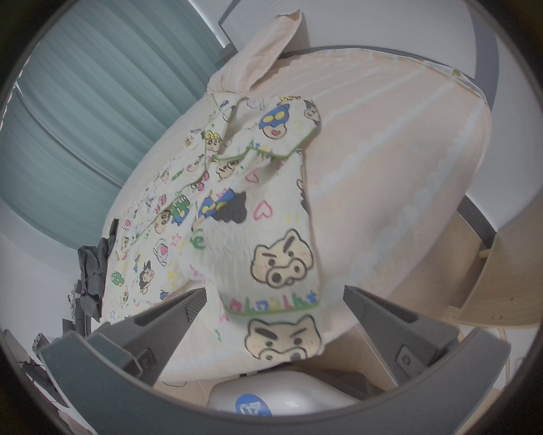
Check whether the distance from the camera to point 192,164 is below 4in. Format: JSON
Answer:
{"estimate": false}
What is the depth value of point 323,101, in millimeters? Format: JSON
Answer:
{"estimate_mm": 194}
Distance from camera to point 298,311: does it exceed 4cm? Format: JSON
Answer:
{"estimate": true}
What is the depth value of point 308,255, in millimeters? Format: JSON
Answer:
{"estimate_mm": 109}
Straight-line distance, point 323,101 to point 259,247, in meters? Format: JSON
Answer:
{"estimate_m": 0.247}
